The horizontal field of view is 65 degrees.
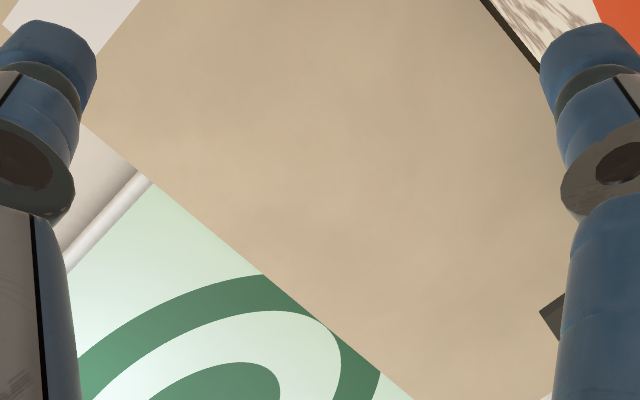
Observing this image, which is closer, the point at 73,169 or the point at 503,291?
the point at 503,291

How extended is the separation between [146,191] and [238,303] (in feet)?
0.832

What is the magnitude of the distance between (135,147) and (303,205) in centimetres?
25.3

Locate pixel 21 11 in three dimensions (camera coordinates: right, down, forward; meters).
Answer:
(-0.381, -0.240, 0.635)

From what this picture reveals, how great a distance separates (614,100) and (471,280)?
2.432ft

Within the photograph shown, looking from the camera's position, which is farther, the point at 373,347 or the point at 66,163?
the point at 373,347

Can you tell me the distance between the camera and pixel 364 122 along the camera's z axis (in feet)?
2.269

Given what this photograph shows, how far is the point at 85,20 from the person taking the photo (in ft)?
2.097

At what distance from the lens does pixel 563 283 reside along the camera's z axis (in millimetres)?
794

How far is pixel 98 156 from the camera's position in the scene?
84.7 centimetres

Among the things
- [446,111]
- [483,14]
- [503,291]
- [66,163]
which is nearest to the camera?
[66,163]

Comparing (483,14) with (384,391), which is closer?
(483,14)

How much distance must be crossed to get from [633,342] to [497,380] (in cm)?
91.4

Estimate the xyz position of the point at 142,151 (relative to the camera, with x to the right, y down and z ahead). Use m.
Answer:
(-0.252, -0.069, 0.708)

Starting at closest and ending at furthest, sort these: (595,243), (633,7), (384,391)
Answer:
(595,243), (633,7), (384,391)

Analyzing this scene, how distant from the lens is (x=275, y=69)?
66.3 centimetres

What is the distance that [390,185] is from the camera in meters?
0.728

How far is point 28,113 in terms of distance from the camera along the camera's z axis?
0.284ft

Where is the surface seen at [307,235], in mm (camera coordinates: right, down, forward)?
(-19, 54, 760)

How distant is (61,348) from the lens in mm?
60

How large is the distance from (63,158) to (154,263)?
31.82 inches

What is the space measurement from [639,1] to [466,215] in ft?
1.959

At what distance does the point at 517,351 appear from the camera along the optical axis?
847 millimetres
